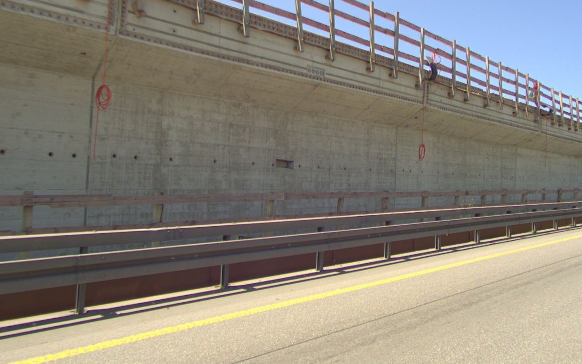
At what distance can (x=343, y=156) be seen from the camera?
512 inches

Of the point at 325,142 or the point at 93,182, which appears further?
the point at 325,142

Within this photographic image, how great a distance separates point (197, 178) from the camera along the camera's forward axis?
9757 millimetres

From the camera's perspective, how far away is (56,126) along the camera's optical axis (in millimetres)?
7776

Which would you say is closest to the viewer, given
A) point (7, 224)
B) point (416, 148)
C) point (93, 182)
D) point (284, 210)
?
point (7, 224)

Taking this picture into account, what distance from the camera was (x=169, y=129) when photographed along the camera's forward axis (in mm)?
9262

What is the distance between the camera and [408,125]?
49.8 feet

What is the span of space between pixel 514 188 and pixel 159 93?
18170 millimetres

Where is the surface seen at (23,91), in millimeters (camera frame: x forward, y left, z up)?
(7401, 4639, 1505)

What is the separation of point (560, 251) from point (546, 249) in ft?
1.43

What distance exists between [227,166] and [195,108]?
1.47 meters

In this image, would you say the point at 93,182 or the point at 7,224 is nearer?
the point at 7,224

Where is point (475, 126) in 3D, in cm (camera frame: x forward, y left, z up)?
(1736, -724, 212)

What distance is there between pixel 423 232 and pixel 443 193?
531cm

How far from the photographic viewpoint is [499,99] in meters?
17.6

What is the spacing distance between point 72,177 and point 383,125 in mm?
9606

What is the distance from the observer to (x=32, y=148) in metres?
7.55

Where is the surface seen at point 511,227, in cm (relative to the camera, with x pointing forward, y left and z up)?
(1307, -646, -129)

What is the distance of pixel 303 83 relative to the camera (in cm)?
1073

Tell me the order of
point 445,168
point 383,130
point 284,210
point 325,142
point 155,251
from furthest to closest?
point 445,168 > point 383,130 > point 325,142 > point 284,210 > point 155,251

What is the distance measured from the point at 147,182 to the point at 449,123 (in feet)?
38.1

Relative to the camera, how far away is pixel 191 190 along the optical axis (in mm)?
9667

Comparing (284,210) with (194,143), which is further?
(284,210)
